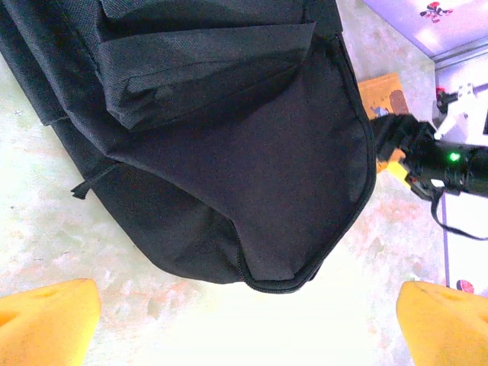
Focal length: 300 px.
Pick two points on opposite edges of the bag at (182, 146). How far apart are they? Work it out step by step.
Real span ≈ 29.1 cm
Edges: (64, 146), (374, 146)
Span in the image = 374 - 64 = 310 px
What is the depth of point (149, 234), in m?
0.229
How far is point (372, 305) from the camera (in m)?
0.463
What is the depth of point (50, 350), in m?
0.073
